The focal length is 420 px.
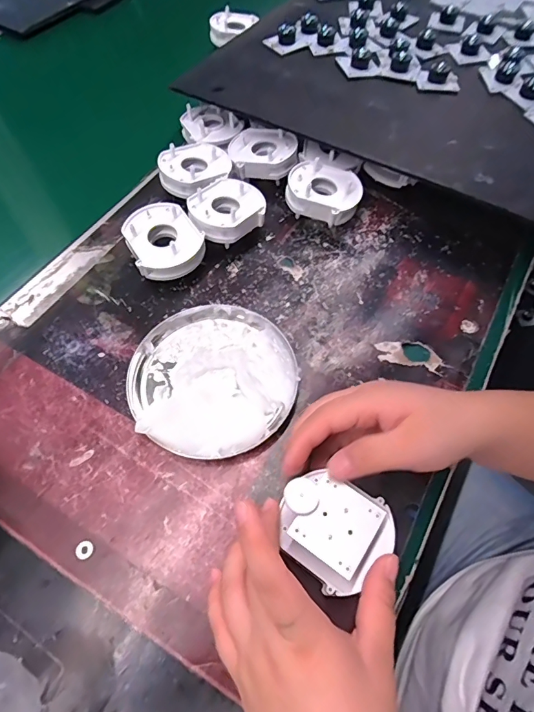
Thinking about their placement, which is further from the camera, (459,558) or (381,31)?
(381,31)

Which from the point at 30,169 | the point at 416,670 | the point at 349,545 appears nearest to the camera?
the point at 349,545

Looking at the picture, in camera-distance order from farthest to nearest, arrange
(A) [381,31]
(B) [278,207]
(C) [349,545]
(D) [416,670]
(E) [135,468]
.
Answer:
1. (A) [381,31]
2. (B) [278,207]
3. (D) [416,670]
4. (E) [135,468]
5. (C) [349,545]

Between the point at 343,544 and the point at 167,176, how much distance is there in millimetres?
352

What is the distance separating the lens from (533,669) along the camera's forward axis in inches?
8.91

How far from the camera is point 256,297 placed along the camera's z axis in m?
0.376

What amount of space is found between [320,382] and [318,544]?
12.9cm

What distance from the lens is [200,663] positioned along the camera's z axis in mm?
244

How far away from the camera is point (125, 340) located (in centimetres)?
35.2

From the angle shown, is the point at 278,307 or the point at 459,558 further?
the point at 459,558

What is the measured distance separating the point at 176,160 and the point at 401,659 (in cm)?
50.8

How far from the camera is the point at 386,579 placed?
0.761 ft

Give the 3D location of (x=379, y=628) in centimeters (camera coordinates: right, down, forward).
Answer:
(5.8, 13.9, 21.4)

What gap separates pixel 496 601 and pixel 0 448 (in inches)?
15.17

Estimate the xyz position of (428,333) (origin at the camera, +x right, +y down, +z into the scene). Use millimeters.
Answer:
(137, -19, 355)

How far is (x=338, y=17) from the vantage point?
0.546m

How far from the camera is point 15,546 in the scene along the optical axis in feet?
0.899

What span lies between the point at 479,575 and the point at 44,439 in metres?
0.396

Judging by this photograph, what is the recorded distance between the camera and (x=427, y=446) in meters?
0.241

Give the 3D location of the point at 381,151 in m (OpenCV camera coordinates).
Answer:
(0.108, -0.192, 0.393)

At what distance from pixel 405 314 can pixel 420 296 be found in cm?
2.5

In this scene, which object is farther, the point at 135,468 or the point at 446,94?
the point at 446,94

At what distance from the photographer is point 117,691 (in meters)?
0.238
